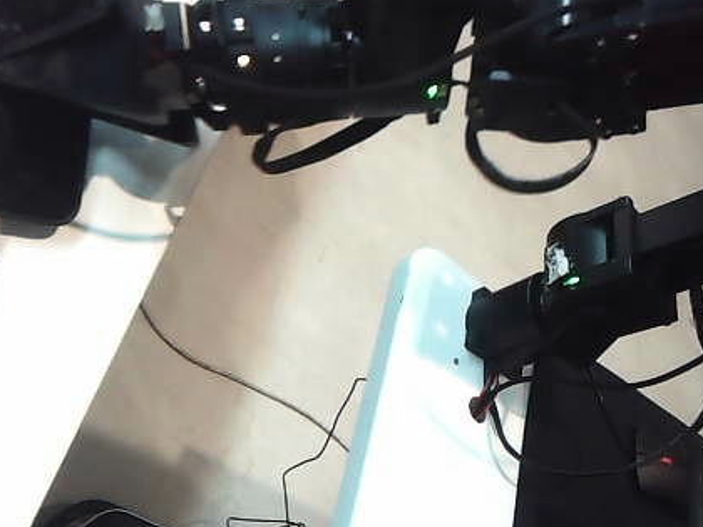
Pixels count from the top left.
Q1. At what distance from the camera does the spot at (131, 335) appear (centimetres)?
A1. 119.2 centimetres.

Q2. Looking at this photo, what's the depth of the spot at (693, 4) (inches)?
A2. 13.1 inches.

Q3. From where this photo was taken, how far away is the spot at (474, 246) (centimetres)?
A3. 189.4 centimetres.

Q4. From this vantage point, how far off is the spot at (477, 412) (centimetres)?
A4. 53.1 centimetres.

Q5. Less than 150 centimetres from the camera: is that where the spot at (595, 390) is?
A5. Yes.

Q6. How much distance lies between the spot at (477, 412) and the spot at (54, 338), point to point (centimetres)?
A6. 29.8 centimetres.

